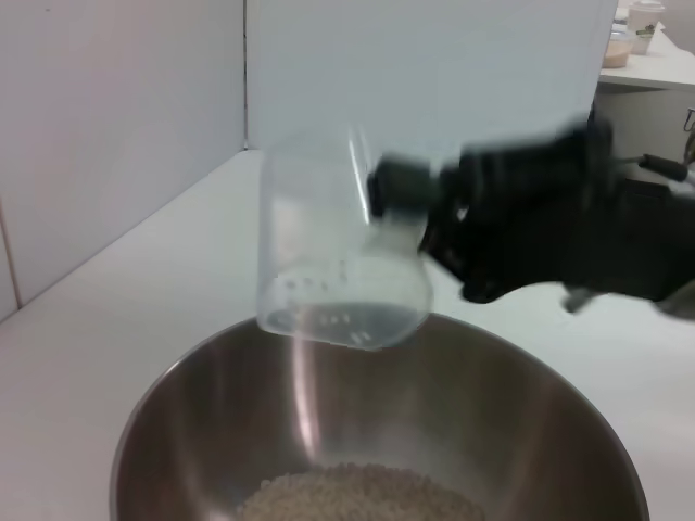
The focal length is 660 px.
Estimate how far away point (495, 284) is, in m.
0.336
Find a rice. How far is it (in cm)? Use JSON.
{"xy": [358, 495], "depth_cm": 36.7}
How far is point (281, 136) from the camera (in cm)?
81.3
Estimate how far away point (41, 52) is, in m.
0.470
